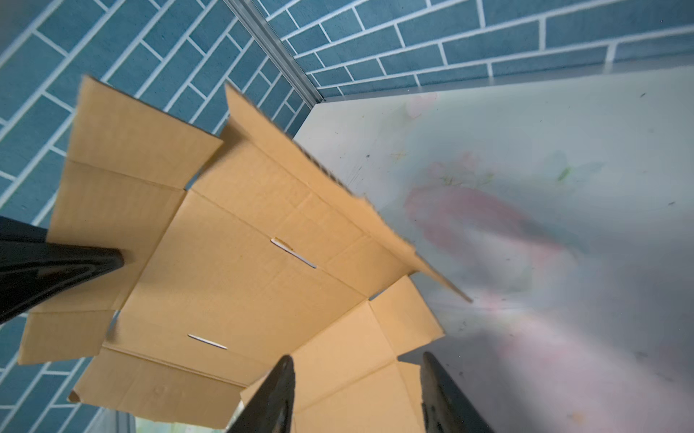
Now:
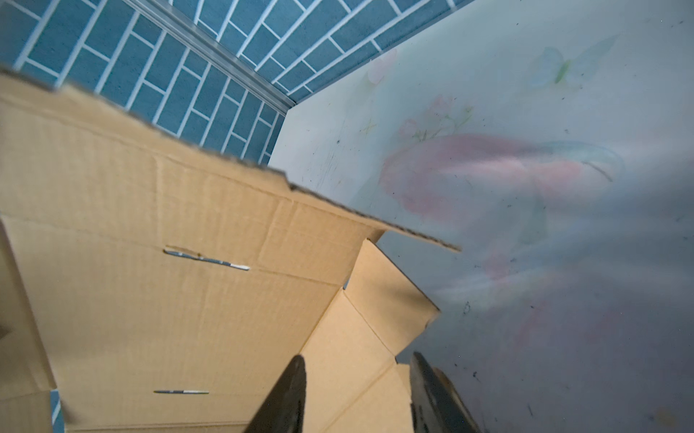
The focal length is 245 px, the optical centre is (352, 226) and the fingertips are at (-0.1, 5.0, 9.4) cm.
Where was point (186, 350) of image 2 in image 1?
[236, 310]
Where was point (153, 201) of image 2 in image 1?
[289, 212]
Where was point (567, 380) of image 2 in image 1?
[524, 387]
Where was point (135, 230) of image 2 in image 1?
[263, 223]
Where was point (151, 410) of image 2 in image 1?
[175, 349]
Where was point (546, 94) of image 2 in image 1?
[550, 186]
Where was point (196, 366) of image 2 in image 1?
[234, 324]
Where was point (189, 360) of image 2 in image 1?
[232, 318]
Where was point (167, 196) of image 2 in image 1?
[299, 212]
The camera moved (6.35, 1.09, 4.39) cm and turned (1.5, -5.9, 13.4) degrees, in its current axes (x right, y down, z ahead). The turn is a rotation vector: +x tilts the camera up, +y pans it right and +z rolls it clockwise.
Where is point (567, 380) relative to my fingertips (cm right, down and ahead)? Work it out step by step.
In image 1: (524, 387)
Lens distortion: small, but non-square pixels can throw off triangulation
Depth: about 12.2 cm
Right of the camera: about 10.7 cm
Down from the camera: about 7.2 cm
Offset = (right, down, depth) - fingertips = (10.7, 7.2, 12.2) - (-0.1, 5.0, 9.4) = (10.8, 2.2, 2.8) cm
Between the fingers? no
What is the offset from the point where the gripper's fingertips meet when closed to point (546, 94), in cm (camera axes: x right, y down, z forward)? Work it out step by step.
In image 1: (550, 186)
Lens distortion: small, but non-square pixels can throw off triangulation
Depth: about 17.4 cm
Right of the camera: about 13.8 cm
Down from the camera: about -8.9 cm
Offset = (right, down, depth) - fingertips = (13.8, -8.9, 17.4) - (-0.1, 5.0, 9.4) = (13.9, -13.9, 8.0) cm
Between the fingers? no
